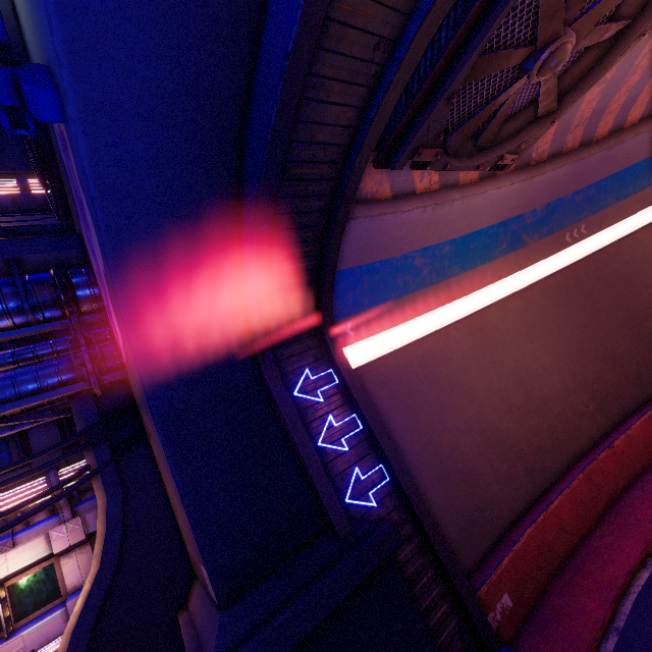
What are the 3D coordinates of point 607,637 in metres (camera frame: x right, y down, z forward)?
(6.11, 6.75, 7.07)

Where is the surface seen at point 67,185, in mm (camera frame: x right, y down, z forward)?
(-7377, -4001, 9312)

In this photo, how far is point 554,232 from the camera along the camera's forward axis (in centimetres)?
1490

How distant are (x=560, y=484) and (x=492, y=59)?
1225 cm

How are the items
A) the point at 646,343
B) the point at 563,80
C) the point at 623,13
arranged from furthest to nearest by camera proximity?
the point at 646,343 → the point at 563,80 → the point at 623,13

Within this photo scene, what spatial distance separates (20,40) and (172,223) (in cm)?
669

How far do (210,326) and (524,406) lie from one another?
11.4 meters

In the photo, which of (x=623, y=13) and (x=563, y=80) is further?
(x=563, y=80)

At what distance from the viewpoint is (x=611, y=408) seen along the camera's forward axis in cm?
1295

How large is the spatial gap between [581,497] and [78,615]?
14678 mm

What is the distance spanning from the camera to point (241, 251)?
7.29 m

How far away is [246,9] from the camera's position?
14.7 ft

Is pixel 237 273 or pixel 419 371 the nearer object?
pixel 237 273

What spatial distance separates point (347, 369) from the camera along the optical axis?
934 cm

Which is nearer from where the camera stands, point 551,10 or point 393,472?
point 551,10

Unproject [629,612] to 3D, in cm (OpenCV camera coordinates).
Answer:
(681, 644, 732)

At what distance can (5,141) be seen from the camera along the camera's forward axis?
10.2m

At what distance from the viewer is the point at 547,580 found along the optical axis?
902cm

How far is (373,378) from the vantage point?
34.2ft

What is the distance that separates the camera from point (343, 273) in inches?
385

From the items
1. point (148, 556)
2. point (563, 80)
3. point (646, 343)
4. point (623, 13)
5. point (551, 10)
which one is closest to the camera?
point (551, 10)

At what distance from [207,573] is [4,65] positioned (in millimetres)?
8712

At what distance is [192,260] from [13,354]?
7.99 metres
